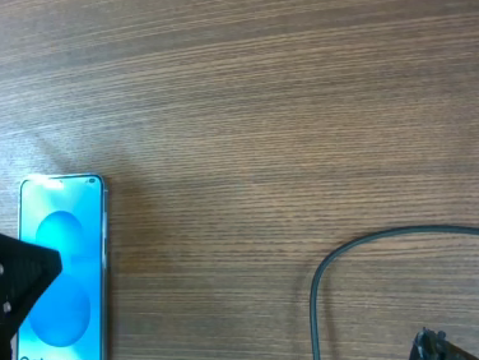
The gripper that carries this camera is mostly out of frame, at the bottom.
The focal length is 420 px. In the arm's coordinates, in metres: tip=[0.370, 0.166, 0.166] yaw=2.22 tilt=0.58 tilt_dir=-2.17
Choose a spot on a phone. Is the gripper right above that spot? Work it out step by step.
Phone: at (63, 201)
Where the gripper would land: (266, 285)
Offset right in the picture ~ -0.145 m
Offset up in the picture ~ 0.056 m
Picture right, in the arm's axes = (cos(yaw), sin(yaw)) = (cos(2.22), sin(2.22)) = (-0.605, 0.797)
Picture up, in the arm's axes = (-sin(yaw), cos(yaw)) = (-0.797, -0.605)
Move = offset right * picture right + offset up * picture up = -0.145 * (-0.605, 0.797) + 0.056 * (-0.797, -0.605) = (0.043, -0.149) m
Goal = tip + move = (0.370, 0.166) + (0.043, -0.149) = (0.413, 0.017) m
Distance to move = sqrt(0.043**2 + (-0.149)**2) = 0.155 m
Lined up (within 0.02 m)? 0.155 >= 0.02, so no
